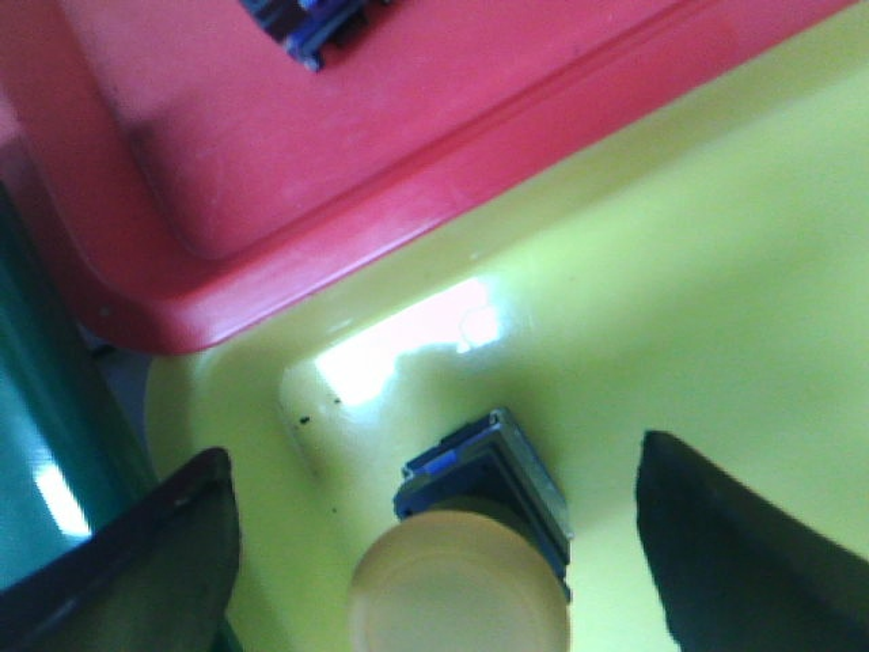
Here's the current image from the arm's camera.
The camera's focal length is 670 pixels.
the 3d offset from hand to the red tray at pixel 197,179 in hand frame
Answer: 2.8 in left, 1.5 in up, 3.8 in forward
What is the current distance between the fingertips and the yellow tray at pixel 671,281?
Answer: about 3.7 in
